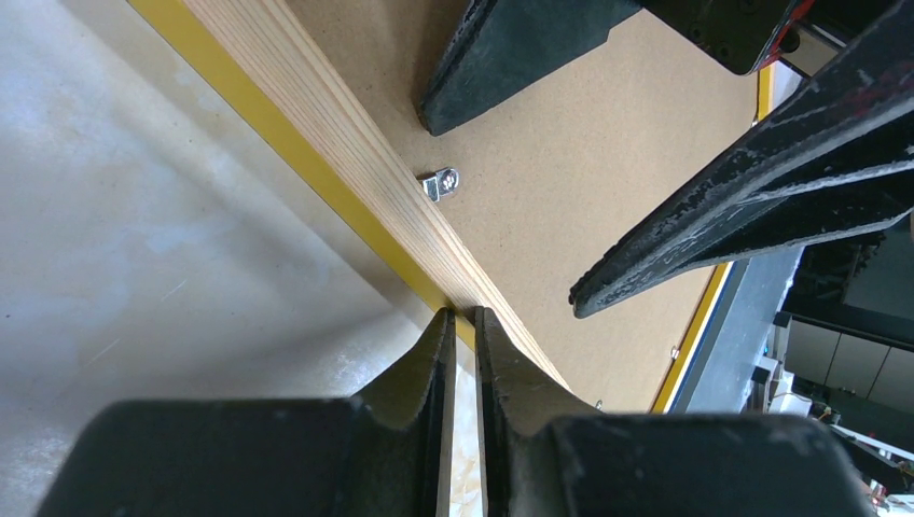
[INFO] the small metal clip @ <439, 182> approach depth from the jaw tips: 24 mm
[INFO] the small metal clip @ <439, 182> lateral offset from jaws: left by 8 mm
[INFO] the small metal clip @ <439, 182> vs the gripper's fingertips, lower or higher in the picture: higher
